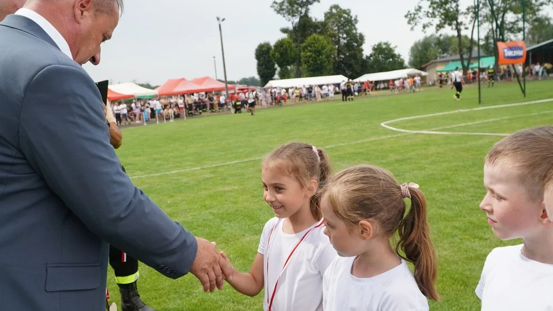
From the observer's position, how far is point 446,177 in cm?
884

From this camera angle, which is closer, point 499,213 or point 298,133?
point 499,213

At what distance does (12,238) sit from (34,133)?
1.44 feet

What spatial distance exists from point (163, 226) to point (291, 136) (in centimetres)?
1552

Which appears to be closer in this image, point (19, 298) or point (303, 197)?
point (19, 298)

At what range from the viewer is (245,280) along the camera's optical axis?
3.17m

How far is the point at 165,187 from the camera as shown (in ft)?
33.6

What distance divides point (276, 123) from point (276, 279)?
22.1m

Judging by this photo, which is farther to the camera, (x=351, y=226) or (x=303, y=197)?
(x=303, y=197)

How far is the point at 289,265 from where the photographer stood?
113 inches

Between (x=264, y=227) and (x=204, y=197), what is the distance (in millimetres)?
6016

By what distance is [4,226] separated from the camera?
6.57ft

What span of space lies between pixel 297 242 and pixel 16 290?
1.48m

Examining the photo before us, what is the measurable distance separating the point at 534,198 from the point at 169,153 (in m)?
14.8

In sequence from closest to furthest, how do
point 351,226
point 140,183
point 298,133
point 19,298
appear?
point 19,298 → point 351,226 → point 140,183 → point 298,133

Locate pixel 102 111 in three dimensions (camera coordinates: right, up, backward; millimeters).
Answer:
(-770, 196, -2196)

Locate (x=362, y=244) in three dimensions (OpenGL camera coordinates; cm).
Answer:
(42, -43, -241)

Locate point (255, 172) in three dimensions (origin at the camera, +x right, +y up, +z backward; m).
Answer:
(-0.46, -0.38, -10.99)

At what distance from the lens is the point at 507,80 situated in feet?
192

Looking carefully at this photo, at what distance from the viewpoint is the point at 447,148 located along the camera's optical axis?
38.9ft

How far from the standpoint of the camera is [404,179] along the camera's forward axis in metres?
8.86

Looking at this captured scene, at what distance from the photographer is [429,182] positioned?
8611 mm

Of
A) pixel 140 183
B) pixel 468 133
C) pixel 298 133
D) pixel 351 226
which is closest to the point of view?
pixel 351 226
